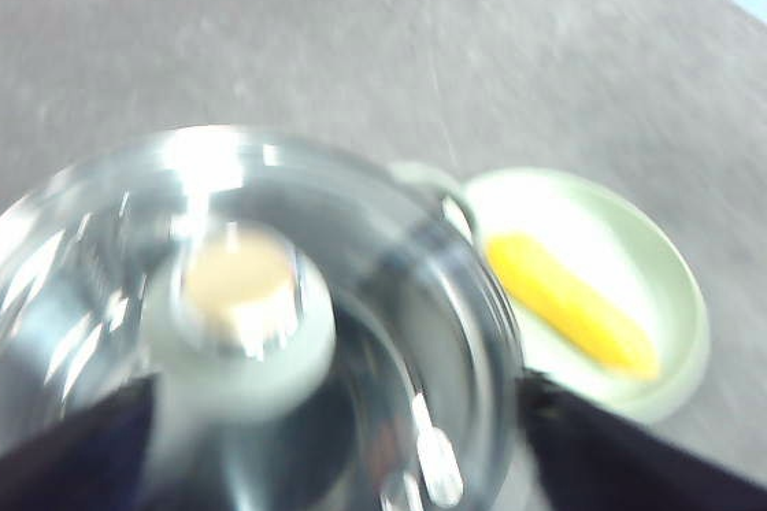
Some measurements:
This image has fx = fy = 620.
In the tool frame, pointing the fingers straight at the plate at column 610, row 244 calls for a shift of 0.210m right and 0.083m down.
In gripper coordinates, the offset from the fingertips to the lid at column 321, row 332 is 0.007m left, 0.031m down and 0.090m forward.
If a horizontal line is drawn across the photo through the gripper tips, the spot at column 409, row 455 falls below it.
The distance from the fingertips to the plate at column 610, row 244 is 0.411m.
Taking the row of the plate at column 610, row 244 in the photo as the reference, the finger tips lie below it.
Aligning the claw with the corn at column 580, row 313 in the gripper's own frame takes 0.160m right and 0.103m down.
